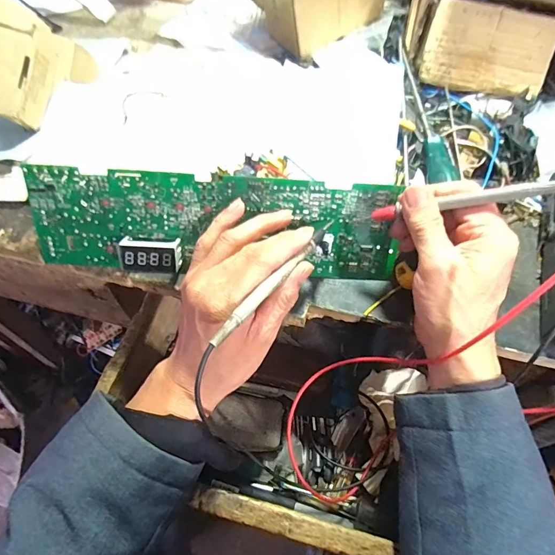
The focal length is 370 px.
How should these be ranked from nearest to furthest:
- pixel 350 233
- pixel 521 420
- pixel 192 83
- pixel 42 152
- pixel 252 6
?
pixel 521 420 → pixel 350 233 → pixel 42 152 → pixel 192 83 → pixel 252 6

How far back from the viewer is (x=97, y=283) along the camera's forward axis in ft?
1.390

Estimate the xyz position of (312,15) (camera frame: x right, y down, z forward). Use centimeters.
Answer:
(4.4, -33.2, 47.3)

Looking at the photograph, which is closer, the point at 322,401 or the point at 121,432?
the point at 121,432

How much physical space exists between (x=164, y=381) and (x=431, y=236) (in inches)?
8.86

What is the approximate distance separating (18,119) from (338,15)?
40.6cm

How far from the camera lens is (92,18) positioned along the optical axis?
0.547 meters

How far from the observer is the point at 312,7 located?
1.527ft

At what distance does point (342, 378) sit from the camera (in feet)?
1.483

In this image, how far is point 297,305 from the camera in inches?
12.69

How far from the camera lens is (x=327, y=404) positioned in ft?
1.467

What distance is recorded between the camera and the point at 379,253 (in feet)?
1.069

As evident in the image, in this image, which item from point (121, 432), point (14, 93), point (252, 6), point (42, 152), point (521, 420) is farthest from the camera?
point (252, 6)

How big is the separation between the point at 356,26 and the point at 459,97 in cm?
18.3

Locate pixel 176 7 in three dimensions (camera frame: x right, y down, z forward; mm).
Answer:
(-157, -421, 586)

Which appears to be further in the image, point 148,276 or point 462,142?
point 462,142

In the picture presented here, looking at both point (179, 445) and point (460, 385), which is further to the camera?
point (179, 445)

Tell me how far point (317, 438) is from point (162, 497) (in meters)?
0.194

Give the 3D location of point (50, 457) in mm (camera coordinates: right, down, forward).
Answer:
(-171, 136, 284)

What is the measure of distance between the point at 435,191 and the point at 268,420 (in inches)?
11.16

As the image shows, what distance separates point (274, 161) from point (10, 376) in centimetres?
102.4

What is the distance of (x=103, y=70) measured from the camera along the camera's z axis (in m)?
0.495

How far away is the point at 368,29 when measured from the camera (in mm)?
505
